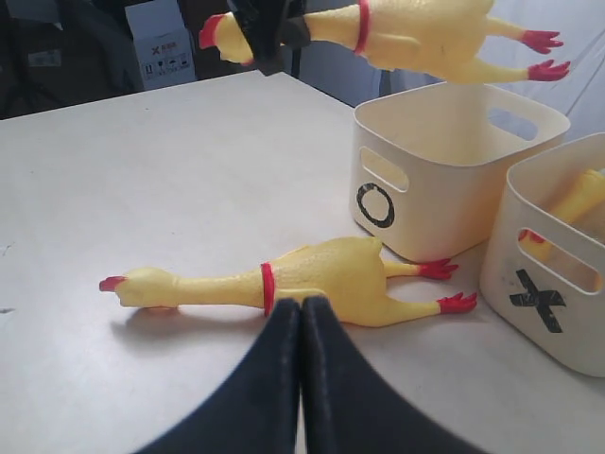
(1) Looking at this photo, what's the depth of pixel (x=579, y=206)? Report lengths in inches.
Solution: Depth: 20.5 inches.
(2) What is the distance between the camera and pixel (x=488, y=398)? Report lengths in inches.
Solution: About 16.2 inches.
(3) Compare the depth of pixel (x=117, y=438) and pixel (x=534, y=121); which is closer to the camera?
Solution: pixel (x=117, y=438)
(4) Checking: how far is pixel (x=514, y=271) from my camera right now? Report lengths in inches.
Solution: That's 17.6 inches.
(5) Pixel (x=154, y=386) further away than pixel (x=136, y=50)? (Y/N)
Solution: N
